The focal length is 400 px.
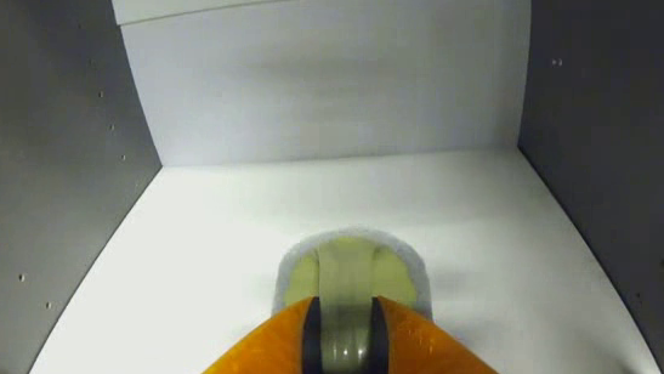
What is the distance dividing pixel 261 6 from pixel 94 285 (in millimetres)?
269

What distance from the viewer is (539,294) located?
203 mm

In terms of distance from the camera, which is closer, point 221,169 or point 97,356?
point 97,356

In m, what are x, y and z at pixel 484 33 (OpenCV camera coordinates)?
(0.122, -0.137, 0.277)

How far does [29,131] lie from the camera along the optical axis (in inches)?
7.95

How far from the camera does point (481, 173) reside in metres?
0.313

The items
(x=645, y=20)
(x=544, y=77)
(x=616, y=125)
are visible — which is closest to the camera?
(x=645, y=20)

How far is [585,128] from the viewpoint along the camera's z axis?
220 millimetres

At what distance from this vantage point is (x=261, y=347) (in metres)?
0.112

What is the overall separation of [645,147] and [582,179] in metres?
0.076

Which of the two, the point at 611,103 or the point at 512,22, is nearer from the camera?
the point at 611,103

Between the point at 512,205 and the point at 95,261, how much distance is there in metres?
0.317

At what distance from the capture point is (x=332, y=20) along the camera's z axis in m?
0.278

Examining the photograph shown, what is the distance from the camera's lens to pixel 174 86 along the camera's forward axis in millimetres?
319

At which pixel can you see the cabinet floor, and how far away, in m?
[533, 262], 0.224 m

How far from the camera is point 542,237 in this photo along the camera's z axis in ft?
0.788

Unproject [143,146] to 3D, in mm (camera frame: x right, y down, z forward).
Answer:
(-177, -38, 343)
